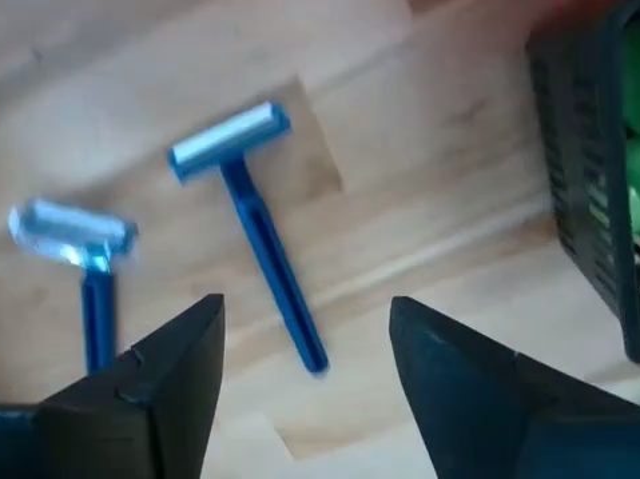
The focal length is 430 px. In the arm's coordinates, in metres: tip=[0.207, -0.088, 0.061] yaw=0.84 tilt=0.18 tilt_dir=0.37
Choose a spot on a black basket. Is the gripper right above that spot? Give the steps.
Black basket: at (584, 199)
Where the gripper would land: (264, 221)
Gap right in the image: about 0.101 m
Gap up in the image: about 0.016 m
Image right, in the arm's axes = (cos(yaw), sin(yaw)) = (cos(0.84), sin(0.84)) = (0.667, 0.745)
Image up, in the arm's axes = (-sin(yaw), cos(yaw)) = (-0.745, 0.667)
Move = gap right * image right + gap up * image up = 0.101 * (0.667, 0.745) + 0.016 * (-0.745, 0.667) = (0.055, 0.086) m
Goal = tip + move = (0.207, -0.088) + (0.055, 0.086) = (0.262, -0.002) m
Length of the move = sqrt(0.055^2 + 0.086^2) = 0.102 m
Lined up (within 0.02 m)? 0.102 >= 0.02, so no
